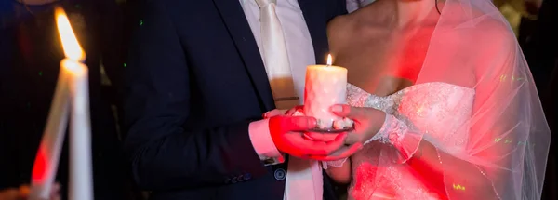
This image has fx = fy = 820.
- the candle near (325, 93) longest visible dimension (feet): 0.4
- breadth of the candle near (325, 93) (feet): 0.2
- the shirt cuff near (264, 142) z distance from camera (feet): 4.5
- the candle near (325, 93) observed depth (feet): 4.1
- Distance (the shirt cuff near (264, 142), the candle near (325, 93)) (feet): 0.6
